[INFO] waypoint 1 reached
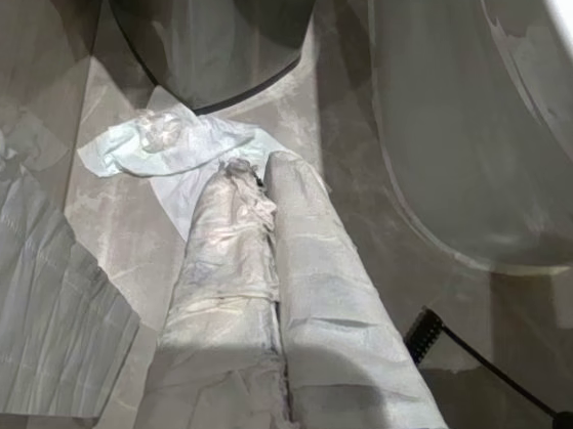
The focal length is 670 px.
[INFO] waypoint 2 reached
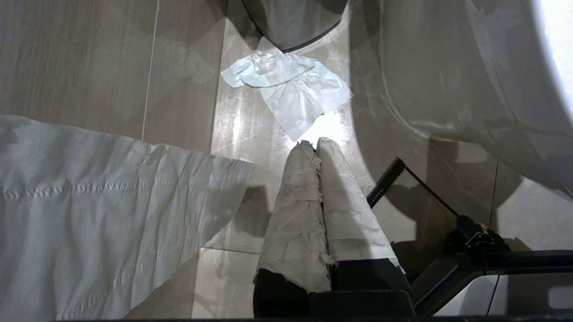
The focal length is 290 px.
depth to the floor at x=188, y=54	43.6 centimetres.
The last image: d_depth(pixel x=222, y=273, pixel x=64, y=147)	51.2 centimetres.
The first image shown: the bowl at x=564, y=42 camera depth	32.3 centimetres.
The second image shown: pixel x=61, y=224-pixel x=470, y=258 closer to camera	Pixel x=61, y=224.
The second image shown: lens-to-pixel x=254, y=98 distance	60.6 centimetres.
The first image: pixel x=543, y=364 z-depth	70.8 centimetres.
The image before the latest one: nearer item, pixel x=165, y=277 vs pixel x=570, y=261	Pixel x=570, y=261.
